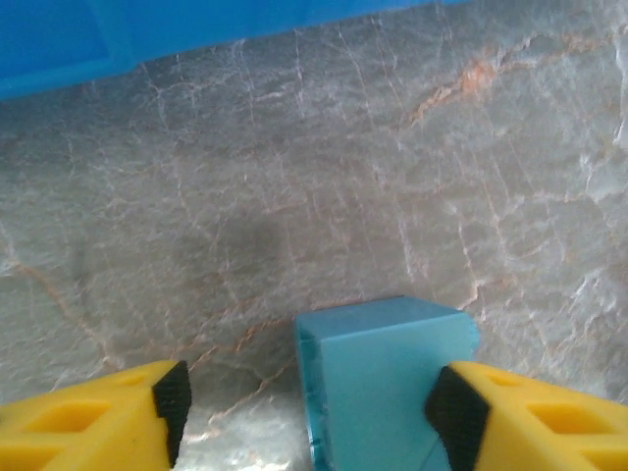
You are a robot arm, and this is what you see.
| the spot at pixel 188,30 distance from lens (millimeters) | 84 |
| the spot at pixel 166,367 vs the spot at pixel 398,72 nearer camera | spot at pixel 166,367 |
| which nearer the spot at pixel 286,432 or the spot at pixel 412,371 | spot at pixel 412,371 |
